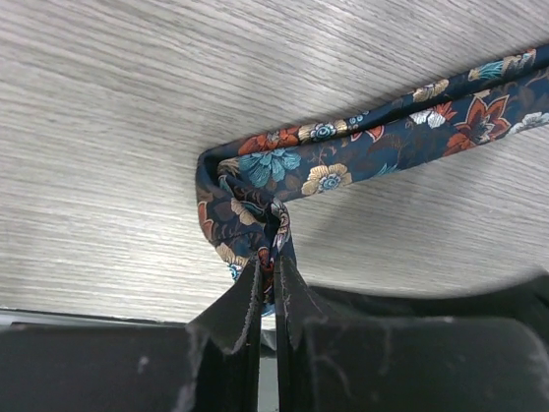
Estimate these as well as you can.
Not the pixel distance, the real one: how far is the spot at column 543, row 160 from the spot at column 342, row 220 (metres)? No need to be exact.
0.13 metres
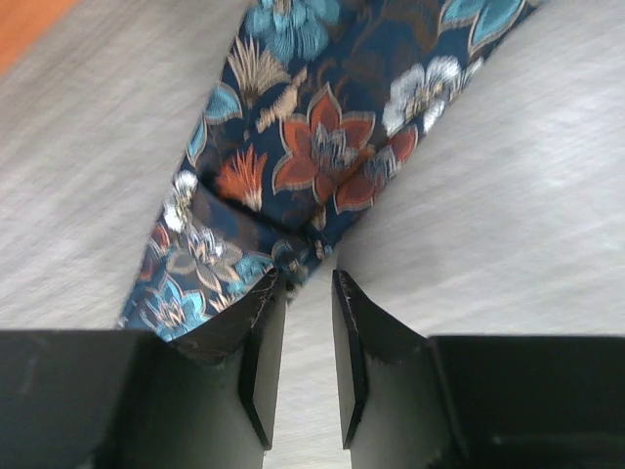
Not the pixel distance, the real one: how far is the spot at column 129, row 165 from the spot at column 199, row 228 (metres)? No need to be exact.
0.05 metres
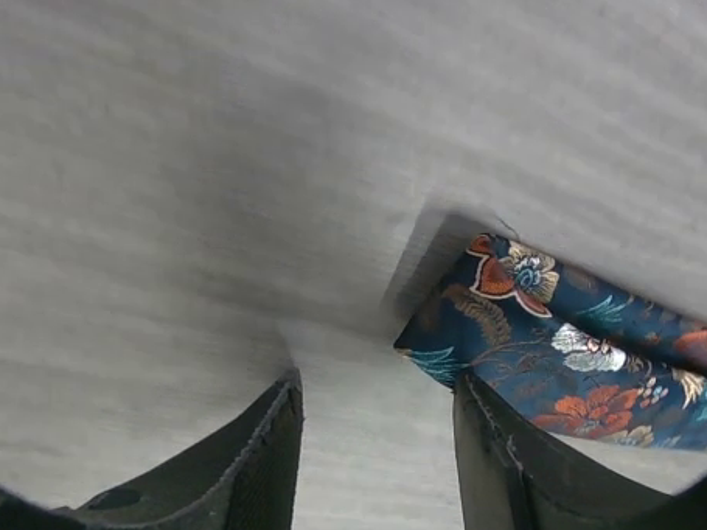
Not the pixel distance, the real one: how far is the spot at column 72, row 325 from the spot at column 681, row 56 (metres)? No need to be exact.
0.16 metres
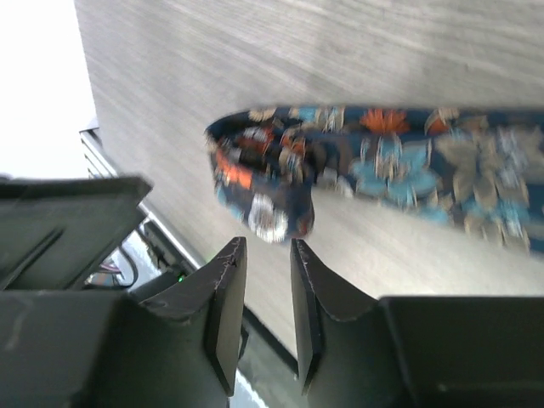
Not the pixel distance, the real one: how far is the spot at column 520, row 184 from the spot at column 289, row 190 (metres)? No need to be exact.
0.09 metres
